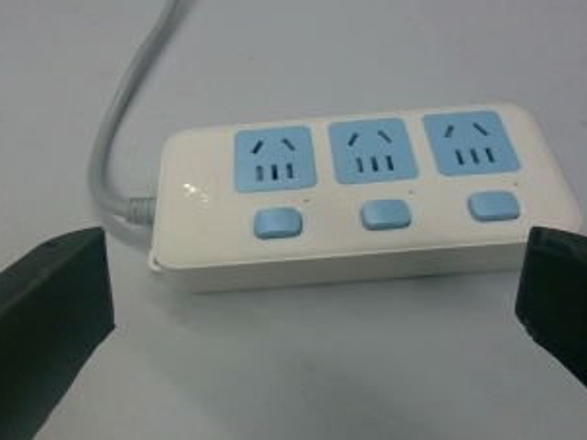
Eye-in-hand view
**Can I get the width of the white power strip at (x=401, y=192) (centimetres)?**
To fit around the white power strip at (x=401, y=192), the fingers should spread 7.2 cm.

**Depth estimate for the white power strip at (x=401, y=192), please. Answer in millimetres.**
The white power strip at (x=401, y=192) lies at roughly 168 mm from the camera.

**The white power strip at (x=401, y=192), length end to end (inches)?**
The physical length of the white power strip at (x=401, y=192) comes to roughly 6.4 in.

